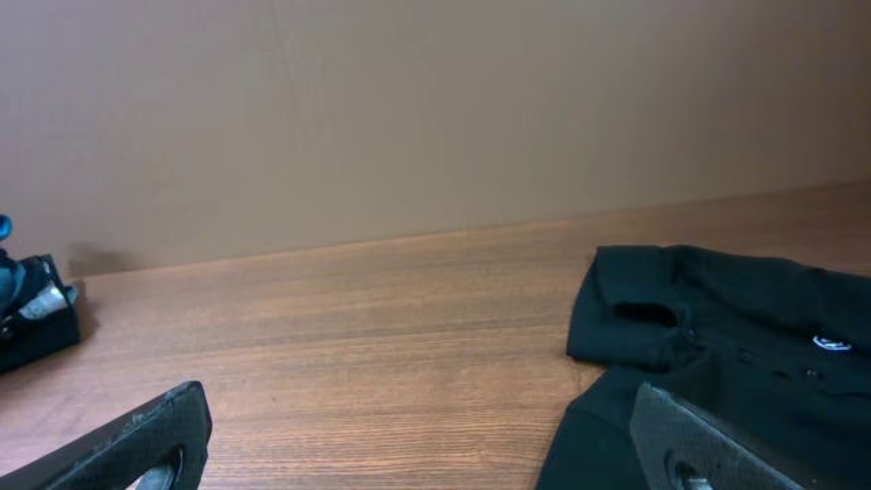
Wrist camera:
what's the side-to-side gap from the fingers to the garment @ [739, 331]
Answer in mm.
=> 247 mm right.
How deep is the garment @ [739, 331] relative to the fingertips, in the gripper's pointing direction in mm?
=> 222 mm.
